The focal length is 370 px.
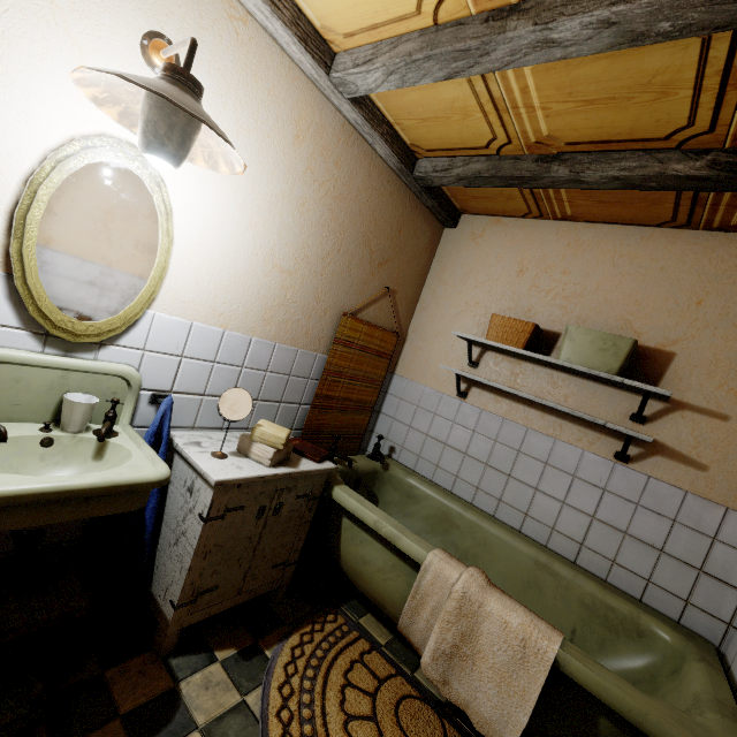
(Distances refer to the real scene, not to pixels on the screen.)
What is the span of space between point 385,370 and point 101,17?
2.46m

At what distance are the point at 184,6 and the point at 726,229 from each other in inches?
113

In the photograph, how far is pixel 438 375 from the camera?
302 centimetres

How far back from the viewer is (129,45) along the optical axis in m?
1.31

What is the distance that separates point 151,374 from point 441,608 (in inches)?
67.5

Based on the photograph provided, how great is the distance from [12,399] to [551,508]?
2.83 meters

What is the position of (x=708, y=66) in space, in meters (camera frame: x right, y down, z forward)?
(1.16, -1.03, 1.25)

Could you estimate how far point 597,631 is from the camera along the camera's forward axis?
206cm

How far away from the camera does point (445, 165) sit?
2348 mm

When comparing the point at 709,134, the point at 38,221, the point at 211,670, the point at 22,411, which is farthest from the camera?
the point at 211,670

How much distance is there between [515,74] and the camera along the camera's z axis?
61.3 inches

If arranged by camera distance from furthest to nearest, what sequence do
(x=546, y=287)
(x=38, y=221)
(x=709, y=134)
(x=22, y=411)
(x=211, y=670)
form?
(x=546, y=287) → (x=211, y=670) → (x=709, y=134) → (x=22, y=411) → (x=38, y=221)

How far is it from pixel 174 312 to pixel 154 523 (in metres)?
1.01

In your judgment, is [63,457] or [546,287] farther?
[546,287]

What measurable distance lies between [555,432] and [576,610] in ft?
3.38

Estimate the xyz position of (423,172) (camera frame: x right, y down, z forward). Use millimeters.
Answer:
(362, -1300, 2439)

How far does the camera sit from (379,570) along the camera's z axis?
2.09 metres

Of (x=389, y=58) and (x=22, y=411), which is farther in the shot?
(x=389, y=58)

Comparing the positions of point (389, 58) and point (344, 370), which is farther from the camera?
point (344, 370)

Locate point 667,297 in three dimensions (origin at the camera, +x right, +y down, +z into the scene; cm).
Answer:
(180, -43, 222)

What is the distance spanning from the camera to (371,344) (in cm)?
287

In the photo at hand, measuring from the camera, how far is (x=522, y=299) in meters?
2.71

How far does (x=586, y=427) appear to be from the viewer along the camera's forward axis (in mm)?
2365
